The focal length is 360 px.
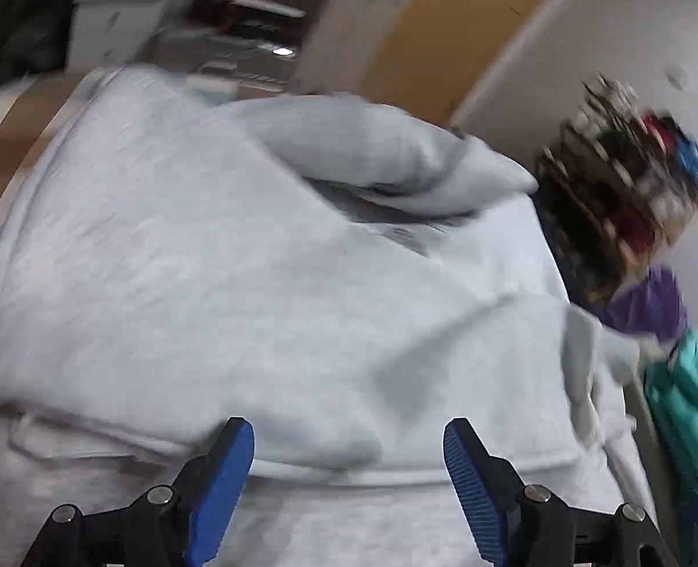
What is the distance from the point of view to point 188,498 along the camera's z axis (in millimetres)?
64

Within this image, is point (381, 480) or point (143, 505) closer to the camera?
point (143, 505)

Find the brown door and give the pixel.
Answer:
[440, 29]

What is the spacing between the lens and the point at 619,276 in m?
1.027

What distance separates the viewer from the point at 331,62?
109.8 cm

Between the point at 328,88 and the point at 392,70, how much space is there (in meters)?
0.722

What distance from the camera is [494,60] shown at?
1678mm

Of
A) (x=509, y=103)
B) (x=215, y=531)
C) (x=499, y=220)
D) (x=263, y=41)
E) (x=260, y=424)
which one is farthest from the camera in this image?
(x=509, y=103)

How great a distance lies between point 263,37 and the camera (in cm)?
80.4

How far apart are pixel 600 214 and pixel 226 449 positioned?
4.859ft

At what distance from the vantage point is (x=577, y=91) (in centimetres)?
131.9

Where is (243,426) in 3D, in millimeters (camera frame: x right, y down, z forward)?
(-33, 44, 100)

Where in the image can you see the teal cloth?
(694, 403)

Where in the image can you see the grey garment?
[244, 299]

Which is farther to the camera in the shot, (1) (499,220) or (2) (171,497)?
(1) (499,220)

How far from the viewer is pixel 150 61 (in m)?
0.722

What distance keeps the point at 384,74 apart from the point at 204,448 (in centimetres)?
200.9

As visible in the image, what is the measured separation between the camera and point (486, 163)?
27.4cm

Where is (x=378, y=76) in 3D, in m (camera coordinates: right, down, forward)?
(0.161, -1.139, 1.691)

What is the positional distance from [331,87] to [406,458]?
1335mm
